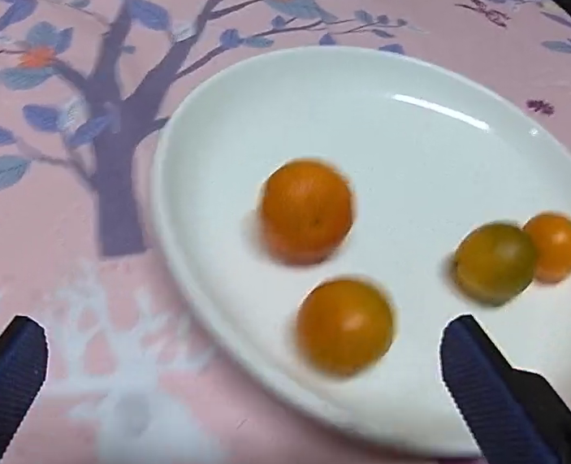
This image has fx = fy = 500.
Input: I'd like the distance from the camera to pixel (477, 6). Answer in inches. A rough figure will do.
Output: Estimated at 20 in.
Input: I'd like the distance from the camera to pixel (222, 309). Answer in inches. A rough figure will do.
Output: Estimated at 7 in.
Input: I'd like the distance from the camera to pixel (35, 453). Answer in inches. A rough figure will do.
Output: Estimated at 6 in.
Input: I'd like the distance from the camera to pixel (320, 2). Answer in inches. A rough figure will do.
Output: Estimated at 17 in.
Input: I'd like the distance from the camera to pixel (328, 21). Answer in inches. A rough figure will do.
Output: Estimated at 16 in.
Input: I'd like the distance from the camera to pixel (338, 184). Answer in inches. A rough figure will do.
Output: Estimated at 8 in.
